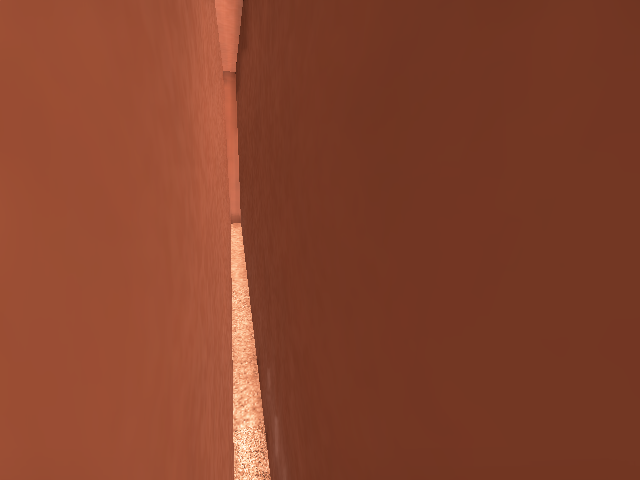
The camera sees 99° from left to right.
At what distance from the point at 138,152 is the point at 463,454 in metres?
0.260

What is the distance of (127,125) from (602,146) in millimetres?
215

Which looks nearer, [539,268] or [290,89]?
[539,268]

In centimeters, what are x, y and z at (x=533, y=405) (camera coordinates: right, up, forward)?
(8.8, -6.8, 11.3)

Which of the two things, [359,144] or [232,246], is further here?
[232,246]

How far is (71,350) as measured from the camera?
0.311ft

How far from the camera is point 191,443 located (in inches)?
11.87

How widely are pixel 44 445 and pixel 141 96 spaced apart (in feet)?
0.630

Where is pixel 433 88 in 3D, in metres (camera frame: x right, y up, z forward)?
(0.066, 0.088, 0.160)

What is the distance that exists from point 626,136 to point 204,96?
768 millimetres

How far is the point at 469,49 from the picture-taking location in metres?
0.135

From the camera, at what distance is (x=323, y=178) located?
359 mm

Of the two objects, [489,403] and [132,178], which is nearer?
[489,403]

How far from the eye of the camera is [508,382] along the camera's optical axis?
123 mm

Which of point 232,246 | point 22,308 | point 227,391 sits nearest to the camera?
point 22,308

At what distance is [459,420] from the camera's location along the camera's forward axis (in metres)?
0.152

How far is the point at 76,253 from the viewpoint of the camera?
10.0 cm

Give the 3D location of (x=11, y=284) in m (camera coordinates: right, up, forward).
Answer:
(-0.080, -0.012, 0.071)

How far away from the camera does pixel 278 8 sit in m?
0.604

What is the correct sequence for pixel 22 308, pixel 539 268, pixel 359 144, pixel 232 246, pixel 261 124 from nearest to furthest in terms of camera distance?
pixel 22 308
pixel 539 268
pixel 359 144
pixel 261 124
pixel 232 246

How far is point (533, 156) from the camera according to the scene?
4.27 inches

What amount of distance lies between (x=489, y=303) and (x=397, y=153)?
0.383ft

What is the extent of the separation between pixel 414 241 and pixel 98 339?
0.572 ft
